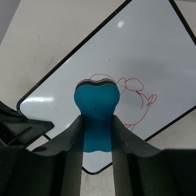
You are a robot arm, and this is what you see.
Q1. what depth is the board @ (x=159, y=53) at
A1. 25.6 centimetres.

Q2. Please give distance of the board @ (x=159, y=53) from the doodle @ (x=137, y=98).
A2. 8.2 centimetres.

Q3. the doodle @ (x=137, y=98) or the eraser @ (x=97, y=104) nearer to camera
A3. The eraser.

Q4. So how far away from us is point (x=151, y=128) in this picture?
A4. 29.7 centimetres.

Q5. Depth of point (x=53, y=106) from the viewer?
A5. 27.9 centimetres.

